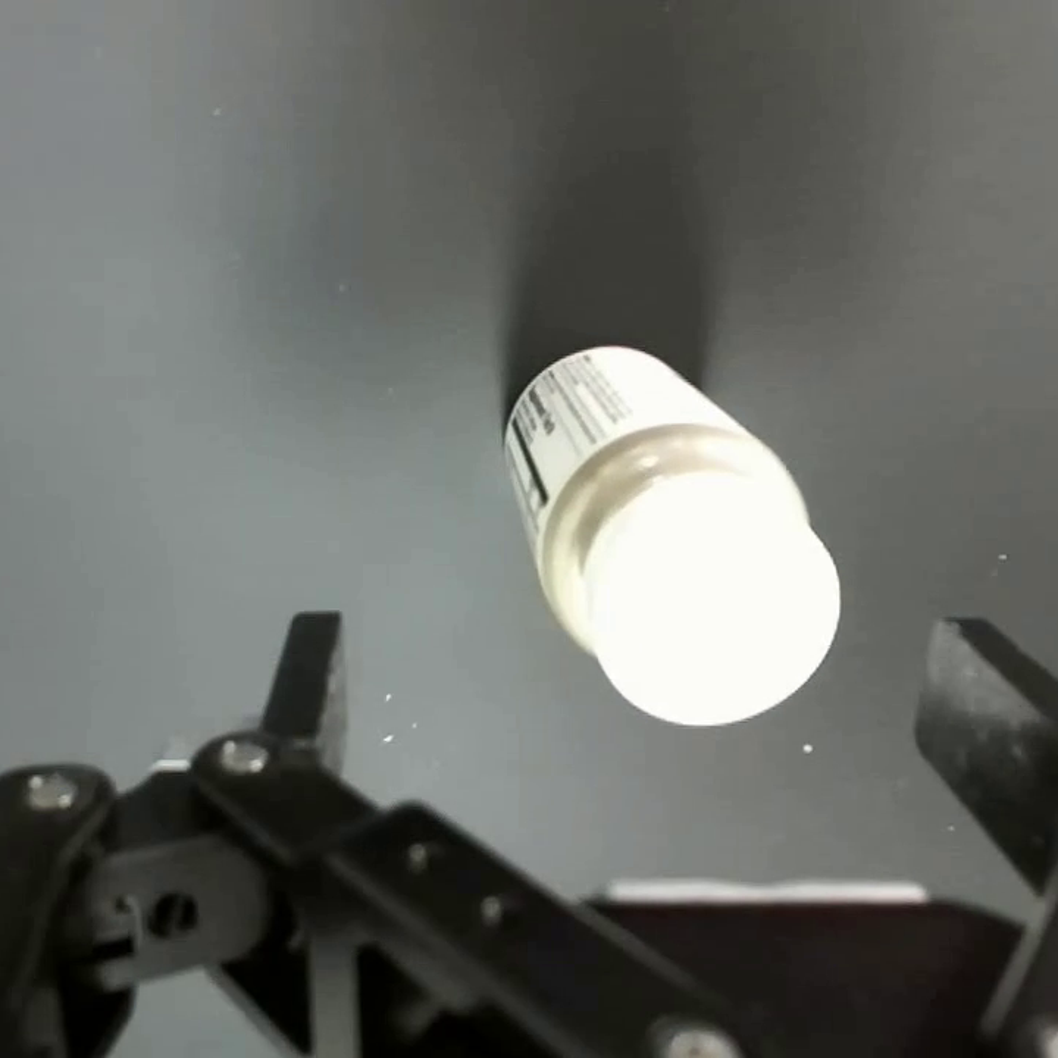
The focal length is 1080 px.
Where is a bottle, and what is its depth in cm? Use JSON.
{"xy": [685, 560], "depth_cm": 17.7}
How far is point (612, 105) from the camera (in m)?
0.250
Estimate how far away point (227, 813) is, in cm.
10.6
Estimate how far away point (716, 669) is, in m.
0.178
